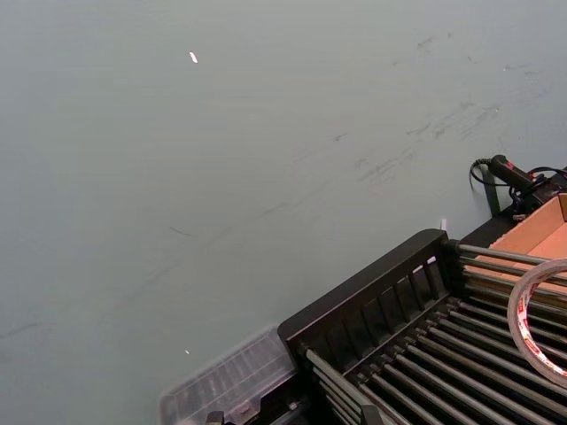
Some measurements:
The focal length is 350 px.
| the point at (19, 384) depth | 38 centimeters. |
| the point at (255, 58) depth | 37 centimeters. |
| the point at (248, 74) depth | 38 centimeters. |
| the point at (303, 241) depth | 45 centimeters. |
